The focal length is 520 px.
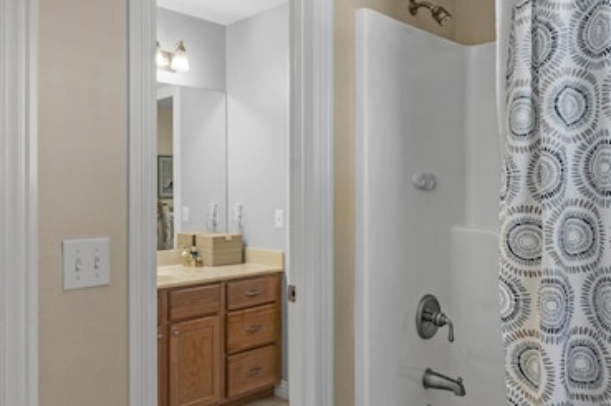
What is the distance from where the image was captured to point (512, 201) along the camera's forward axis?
1.39m

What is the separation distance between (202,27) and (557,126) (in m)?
2.84

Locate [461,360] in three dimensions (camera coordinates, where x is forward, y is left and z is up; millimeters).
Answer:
(2358, -641, -664)

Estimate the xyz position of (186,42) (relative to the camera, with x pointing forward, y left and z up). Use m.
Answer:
(3.50, 0.83, 1.11)

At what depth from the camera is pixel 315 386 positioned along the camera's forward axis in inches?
72.0

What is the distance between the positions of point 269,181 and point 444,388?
5.96ft

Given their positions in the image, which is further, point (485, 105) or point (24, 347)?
point (485, 105)

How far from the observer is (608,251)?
128 cm

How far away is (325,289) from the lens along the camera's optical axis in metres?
1.85

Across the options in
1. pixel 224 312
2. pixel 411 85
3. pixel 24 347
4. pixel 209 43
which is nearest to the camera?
pixel 24 347

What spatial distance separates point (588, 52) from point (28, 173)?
1311mm

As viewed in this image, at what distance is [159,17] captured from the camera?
3307 millimetres

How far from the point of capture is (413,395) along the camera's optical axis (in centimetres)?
215

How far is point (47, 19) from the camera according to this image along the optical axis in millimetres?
1099

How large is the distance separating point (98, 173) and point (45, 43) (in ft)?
1.05

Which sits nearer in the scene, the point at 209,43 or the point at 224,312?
the point at 224,312

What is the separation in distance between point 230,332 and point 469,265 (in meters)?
1.45

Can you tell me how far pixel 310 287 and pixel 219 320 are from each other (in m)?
1.39

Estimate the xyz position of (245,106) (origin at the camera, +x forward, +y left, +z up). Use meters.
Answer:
(3.67, 0.43, 0.68)

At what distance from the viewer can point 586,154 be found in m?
1.31

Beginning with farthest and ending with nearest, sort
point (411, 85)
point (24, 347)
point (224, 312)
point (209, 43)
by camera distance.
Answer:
point (209, 43) > point (224, 312) > point (411, 85) > point (24, 347)

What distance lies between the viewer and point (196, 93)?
3.60m
